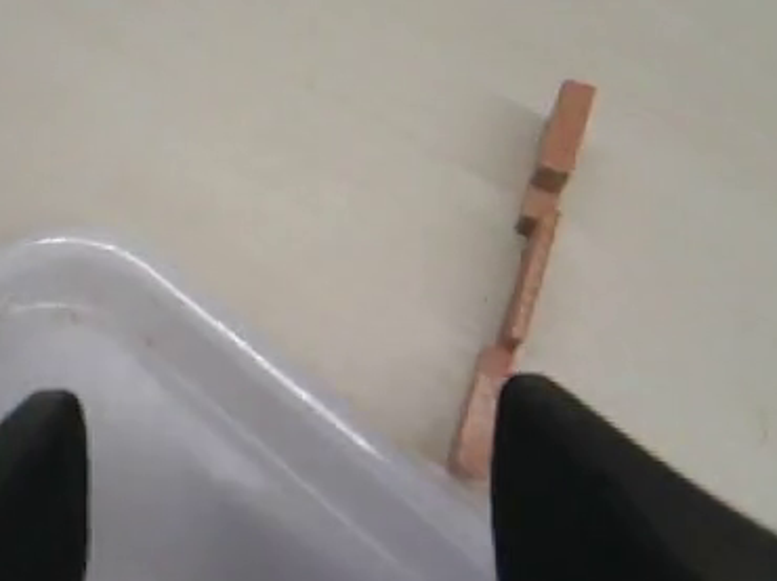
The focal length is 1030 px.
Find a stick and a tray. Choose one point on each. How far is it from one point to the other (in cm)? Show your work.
Stick: at (526, 284), depth ≈ 20.1 cm
Tray: at (108, 366), depth ≈ 21.2 cm
Offset across the image ≈ 8.4 cm
Depth offset = 21.2 − 20.1 = 1.1 cm
Straight-line distance = √(offset across the image² + depth offset²) = √(8.4² + 1.1²) = 8.5 cm
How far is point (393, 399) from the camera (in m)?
0.204
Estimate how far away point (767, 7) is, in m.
0.216
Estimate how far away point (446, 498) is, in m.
0.193
